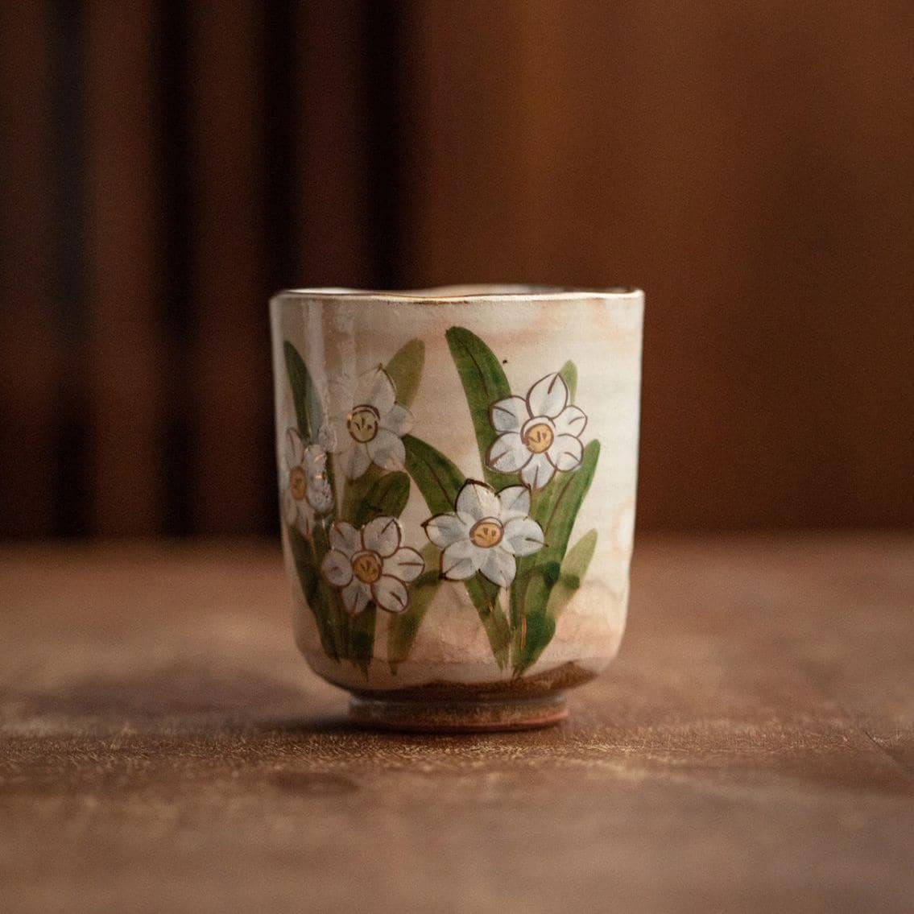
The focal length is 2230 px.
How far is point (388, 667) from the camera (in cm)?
44.5
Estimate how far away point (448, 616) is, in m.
0.441
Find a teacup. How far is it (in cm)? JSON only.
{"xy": [457, 494], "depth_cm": 43.9}
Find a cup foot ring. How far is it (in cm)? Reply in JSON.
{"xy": [457, 713], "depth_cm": 45.4}
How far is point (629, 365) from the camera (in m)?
0.454
